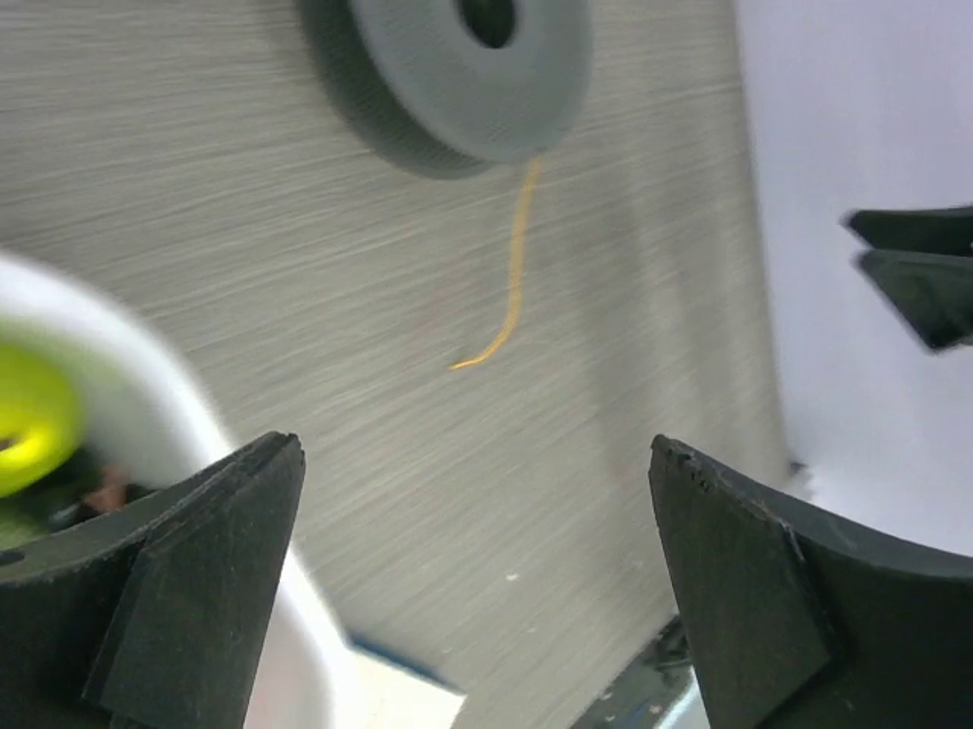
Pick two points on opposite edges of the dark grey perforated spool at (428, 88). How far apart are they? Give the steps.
Actual size ≈ 18.4 cm
Opposite edges: (329, 88), (586, 88)
Size in pixels = 586 − 329 = 257 px
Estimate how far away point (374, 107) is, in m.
0.405
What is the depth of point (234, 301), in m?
0.355
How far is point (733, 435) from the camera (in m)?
0.759
